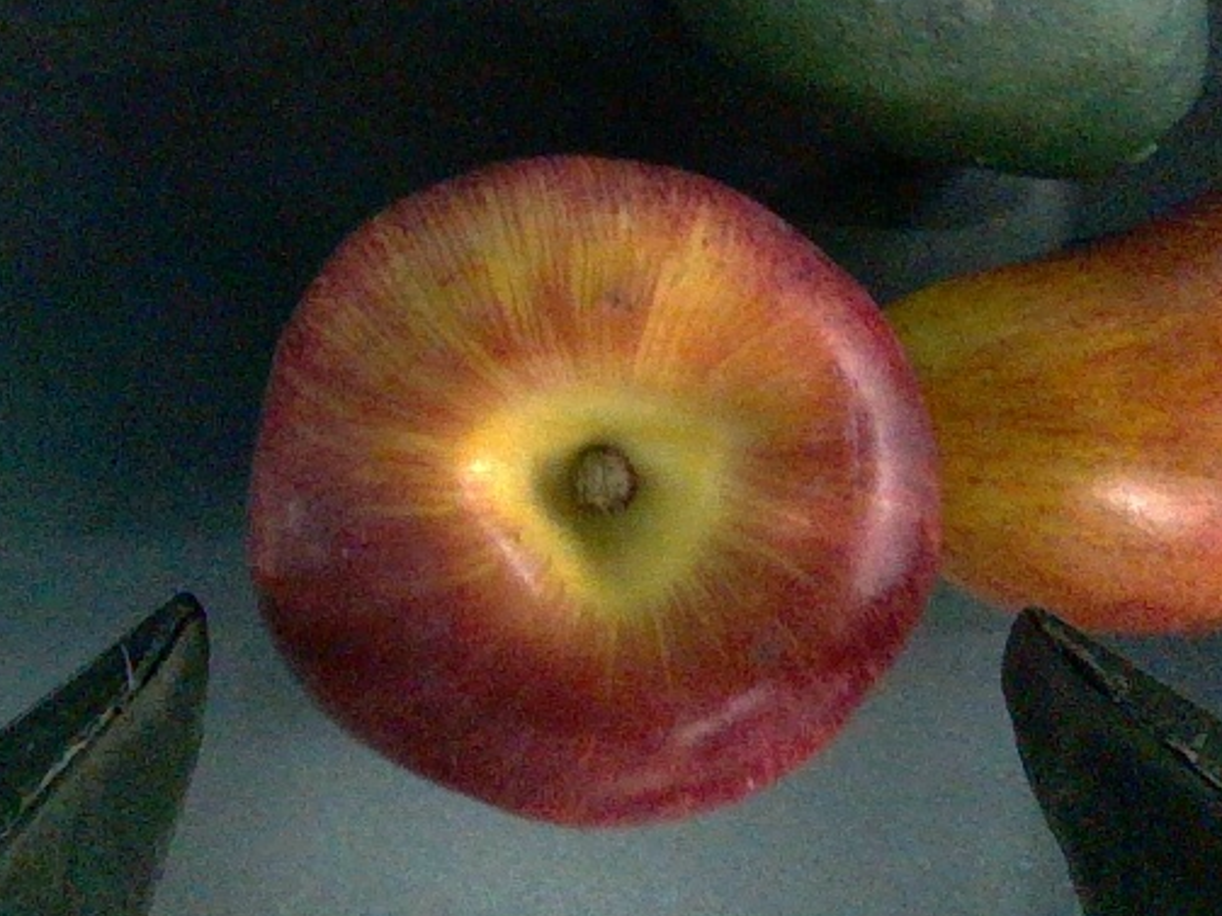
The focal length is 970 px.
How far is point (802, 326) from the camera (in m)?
0.10
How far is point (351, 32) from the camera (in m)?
0.15
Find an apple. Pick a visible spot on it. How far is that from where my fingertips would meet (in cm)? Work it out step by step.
Where the fingertips would meet: pixel (600, 637), depth ≈ 10.0 cm
Apple: pixel (598, 506), depth ≈ 9.4 cm
Ahead = object depth − fingertip depth = 9.4 − 10.0 = -0.6 cm
Right of the fingertips ≈ -0.1 cm
Down from the fingertips ≈ -1.4 cm
Straight-line distance = √(ahead² + right² + down²) = √((-0.6)² + (-0.1)² + (-1.4)²) = 1.5 cm
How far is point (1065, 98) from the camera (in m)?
0.13
